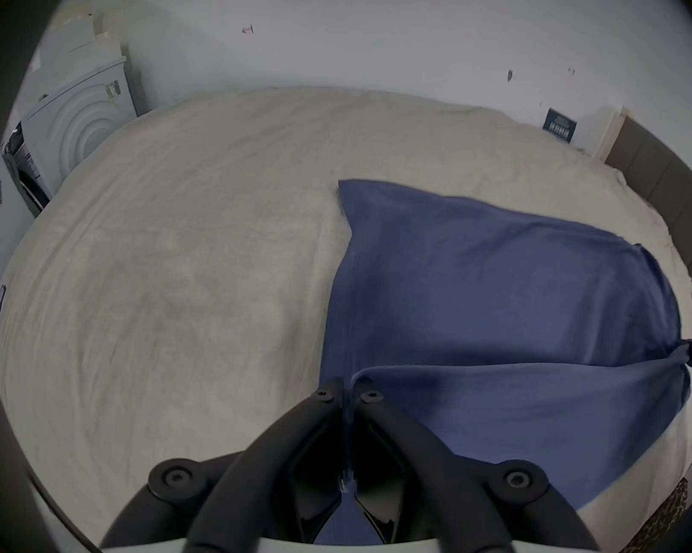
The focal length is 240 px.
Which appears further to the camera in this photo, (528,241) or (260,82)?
(260,82)

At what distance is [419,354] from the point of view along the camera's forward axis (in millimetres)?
157

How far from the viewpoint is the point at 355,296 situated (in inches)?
6.95

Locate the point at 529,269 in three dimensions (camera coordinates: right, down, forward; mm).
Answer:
(186, -7, 199)

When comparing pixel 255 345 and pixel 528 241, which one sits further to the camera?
pixel 528 241

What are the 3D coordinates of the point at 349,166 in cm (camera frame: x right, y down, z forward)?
(0.4, -13.9, 28.6)

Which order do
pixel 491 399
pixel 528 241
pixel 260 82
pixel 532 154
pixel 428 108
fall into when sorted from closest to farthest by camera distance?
pixel 491 399, pixel 528 241, pixel 532 154, pixel 428 108, pixel 260 82

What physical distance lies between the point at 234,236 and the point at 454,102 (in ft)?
3.032

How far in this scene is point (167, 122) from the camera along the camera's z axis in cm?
48.6

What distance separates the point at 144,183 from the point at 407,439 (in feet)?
1.480

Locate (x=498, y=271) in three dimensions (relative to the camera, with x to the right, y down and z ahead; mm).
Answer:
(142, -4, 197)

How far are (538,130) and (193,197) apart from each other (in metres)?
1.077

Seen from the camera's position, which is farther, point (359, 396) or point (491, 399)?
point (491, 399)

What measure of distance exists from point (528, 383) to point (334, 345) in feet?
0.521

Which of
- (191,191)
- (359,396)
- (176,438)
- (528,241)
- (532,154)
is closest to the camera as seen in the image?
(359,396)

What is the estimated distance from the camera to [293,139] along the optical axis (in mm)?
337

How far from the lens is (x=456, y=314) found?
17.4 centimetres

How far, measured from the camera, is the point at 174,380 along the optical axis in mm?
135

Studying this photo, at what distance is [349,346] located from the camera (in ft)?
0.513

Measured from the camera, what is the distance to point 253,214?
0.753ft

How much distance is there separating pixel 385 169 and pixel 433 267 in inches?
6.23

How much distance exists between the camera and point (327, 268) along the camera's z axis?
7.59 inches

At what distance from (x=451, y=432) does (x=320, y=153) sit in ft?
1.130
